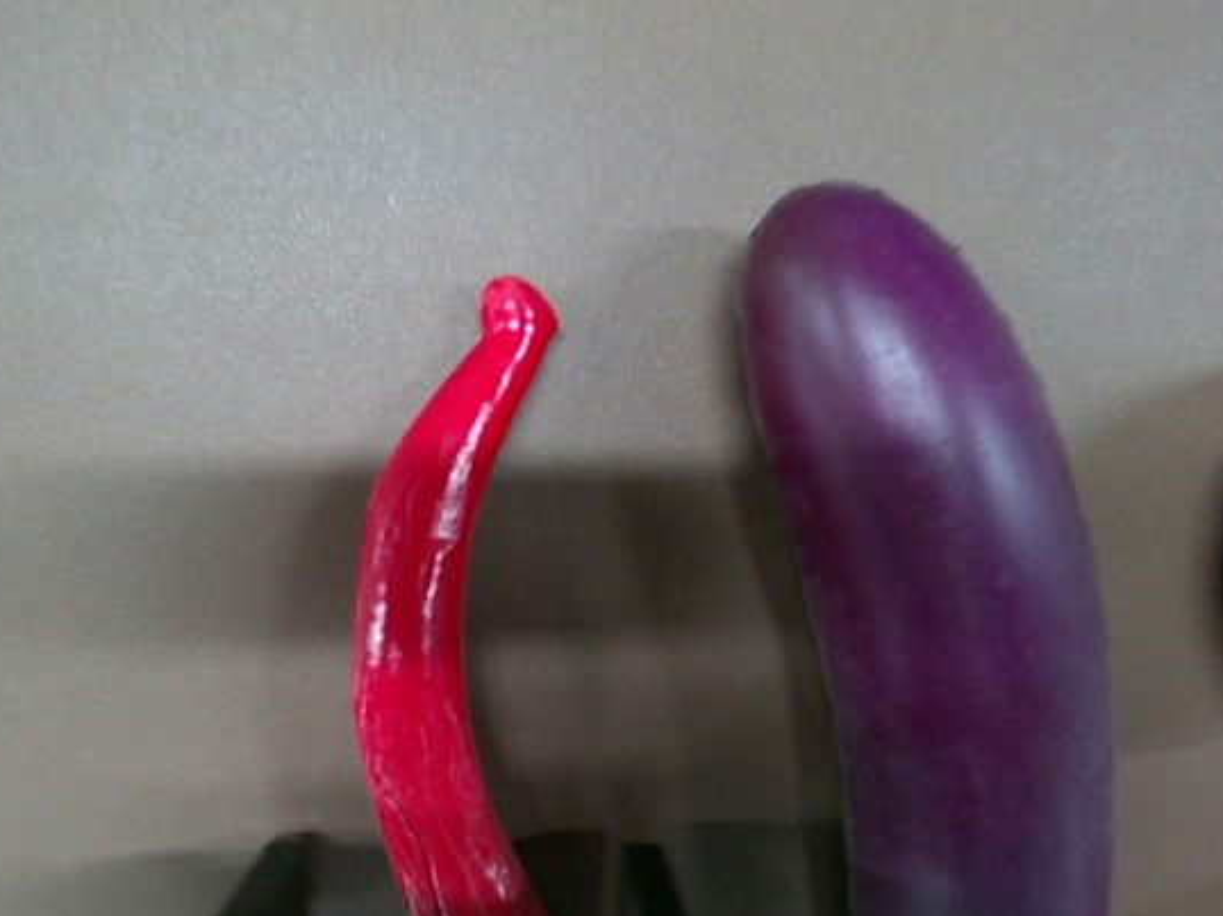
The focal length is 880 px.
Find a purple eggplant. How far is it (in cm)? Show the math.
Position in the image: (908, 432)
Endpoints: (824, 661), (1101, 610)
Apparent size = √((1101 − 824)² + (661 − 610)²) = 282 px
Actual size ≈ 3.8 cm
Distance = focal length × actual size / apparent size = 880 × 3.8 / 282 = 11.9 cm
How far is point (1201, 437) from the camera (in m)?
0.150
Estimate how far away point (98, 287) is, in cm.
13.1
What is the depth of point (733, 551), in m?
0.148
